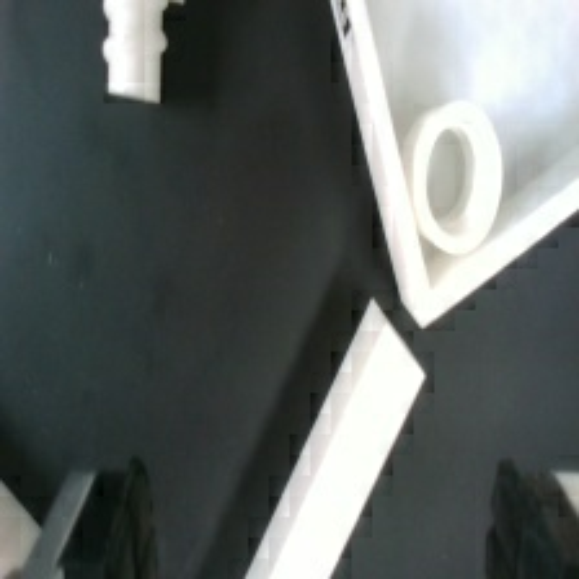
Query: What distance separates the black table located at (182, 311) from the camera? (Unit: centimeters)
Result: 19.1 centimeters
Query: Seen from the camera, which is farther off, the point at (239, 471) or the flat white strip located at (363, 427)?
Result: the point at (239, 471)
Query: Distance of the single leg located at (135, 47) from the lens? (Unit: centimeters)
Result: 16.1 centimeters
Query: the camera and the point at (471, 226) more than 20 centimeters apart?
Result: nope
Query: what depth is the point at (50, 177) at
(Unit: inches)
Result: 7.2 inches
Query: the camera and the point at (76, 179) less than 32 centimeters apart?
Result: yep
